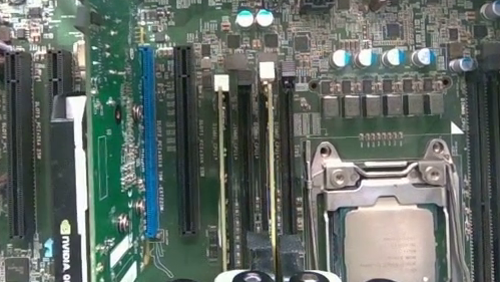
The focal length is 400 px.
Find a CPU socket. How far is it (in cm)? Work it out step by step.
Position in the image: (389, 239)
Edges: (308, 226), (463, 221)
Size in pixels = √((463 - 308)² + (226 - 221)²) = 155 px
True size ≈ 7.7 cm
Distance from the camera = focal length · true size / size in pixels = 400 · 7.7 / 155 = 19.9 cm
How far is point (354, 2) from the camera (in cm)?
19.8
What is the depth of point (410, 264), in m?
0.189
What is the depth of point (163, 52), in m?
0.197
